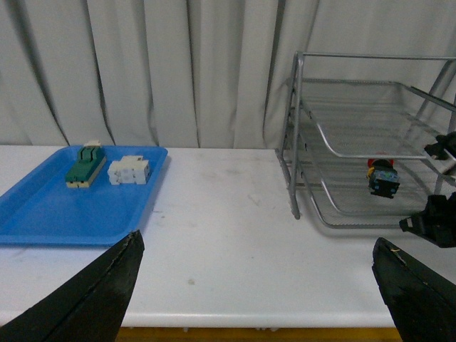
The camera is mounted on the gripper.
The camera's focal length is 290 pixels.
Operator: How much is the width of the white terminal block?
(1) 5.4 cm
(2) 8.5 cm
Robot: 2
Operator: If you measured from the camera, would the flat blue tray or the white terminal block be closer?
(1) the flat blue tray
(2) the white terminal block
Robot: 1
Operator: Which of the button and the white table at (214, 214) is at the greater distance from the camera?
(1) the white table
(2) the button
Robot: 1
